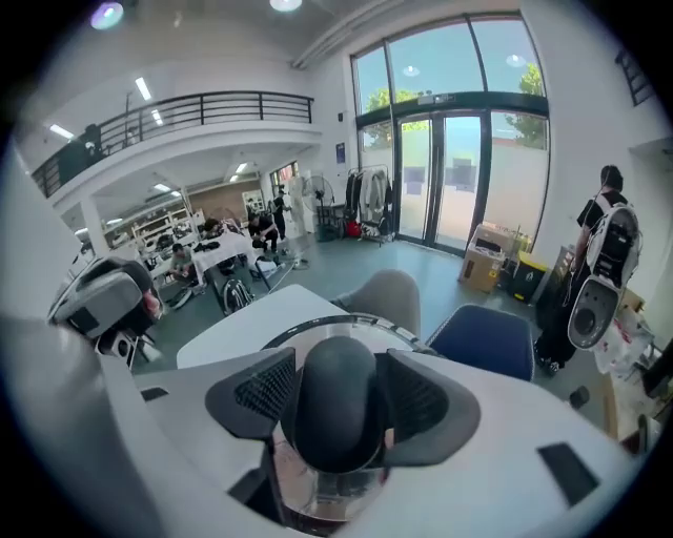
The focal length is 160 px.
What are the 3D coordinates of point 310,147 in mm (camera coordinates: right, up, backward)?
(-1002, 4302, -4538)

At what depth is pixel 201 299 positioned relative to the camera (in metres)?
2.322

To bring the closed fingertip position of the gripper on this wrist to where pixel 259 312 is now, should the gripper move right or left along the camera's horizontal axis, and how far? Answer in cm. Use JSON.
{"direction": "left", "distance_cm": 38.7}

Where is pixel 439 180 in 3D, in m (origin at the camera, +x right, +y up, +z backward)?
(2.032, 1.936, -2.696)

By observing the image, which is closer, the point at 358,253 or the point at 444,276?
the point at 444,276

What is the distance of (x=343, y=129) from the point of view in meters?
3.375

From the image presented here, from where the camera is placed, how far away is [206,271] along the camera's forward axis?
178.0 cm

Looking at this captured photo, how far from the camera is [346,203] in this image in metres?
4.084

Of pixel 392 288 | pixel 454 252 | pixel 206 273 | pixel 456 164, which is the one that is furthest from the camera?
pixel 454 252

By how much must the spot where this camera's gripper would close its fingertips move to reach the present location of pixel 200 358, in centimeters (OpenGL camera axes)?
(-55.1, -28.6, -36.2)

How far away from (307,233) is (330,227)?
3.608 ft

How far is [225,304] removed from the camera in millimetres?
1685

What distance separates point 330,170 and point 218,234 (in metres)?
3.744

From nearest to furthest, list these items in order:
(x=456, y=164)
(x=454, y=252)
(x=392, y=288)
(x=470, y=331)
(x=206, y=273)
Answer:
1. (x=470, y=331)
2. (x=392, y=288)
3. (x=206, y=273)
4. (x=456, y=164)
5. (x=454, y=252)

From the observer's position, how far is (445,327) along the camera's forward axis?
1.835 feet

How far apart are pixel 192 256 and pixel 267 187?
6776mm

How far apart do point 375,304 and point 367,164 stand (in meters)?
4.276

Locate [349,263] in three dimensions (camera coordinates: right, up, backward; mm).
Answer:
(186, 212, -3126)

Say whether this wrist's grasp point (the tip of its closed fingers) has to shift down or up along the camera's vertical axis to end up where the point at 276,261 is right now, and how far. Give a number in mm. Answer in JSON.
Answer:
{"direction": "up", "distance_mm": 318}

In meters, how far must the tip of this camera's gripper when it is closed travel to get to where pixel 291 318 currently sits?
0.622

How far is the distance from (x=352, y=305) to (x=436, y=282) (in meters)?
2.046

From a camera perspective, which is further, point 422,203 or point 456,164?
point 422,203

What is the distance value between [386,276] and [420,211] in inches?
127.91

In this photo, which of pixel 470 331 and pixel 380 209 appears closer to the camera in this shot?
pixel 470 331

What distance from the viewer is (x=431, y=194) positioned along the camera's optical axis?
2953 millimetres

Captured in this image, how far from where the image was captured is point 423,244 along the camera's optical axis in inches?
140.25

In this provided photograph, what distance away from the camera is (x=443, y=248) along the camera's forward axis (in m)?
3.225
